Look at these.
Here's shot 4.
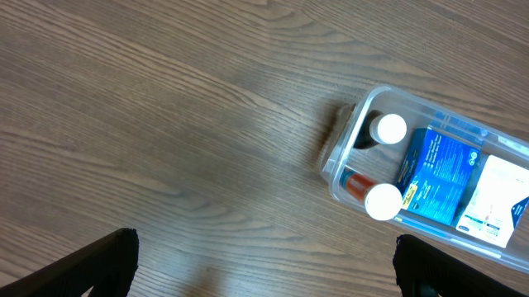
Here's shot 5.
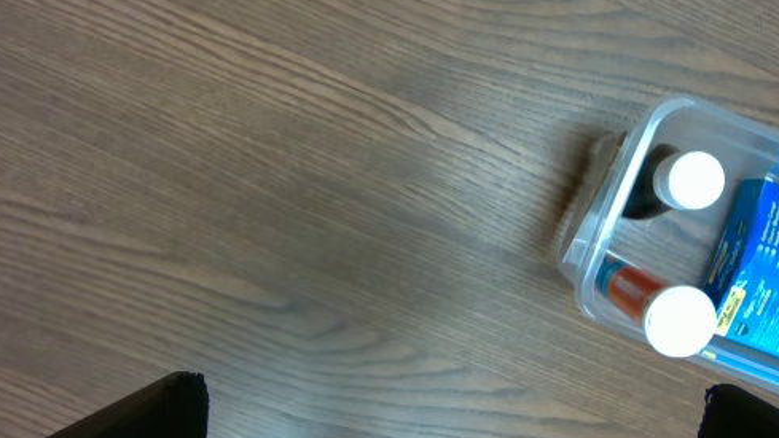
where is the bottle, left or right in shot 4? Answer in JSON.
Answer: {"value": "right"}
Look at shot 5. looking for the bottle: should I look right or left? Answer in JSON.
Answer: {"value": "right"}
